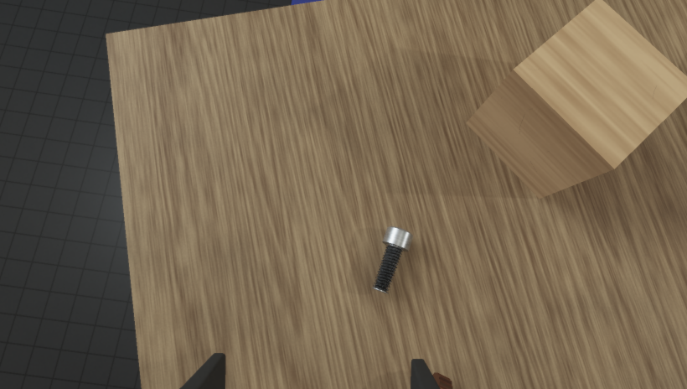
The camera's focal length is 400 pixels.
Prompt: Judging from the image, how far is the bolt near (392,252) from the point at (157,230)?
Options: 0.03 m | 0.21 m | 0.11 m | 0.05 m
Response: 0.11 m

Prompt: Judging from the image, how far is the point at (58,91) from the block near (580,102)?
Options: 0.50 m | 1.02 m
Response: 1.02 m

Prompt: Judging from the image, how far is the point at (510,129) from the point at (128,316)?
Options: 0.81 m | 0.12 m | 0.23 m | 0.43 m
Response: 0.81 m

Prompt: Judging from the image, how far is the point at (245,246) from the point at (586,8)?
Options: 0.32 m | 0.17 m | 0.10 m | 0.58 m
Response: 0.17 m

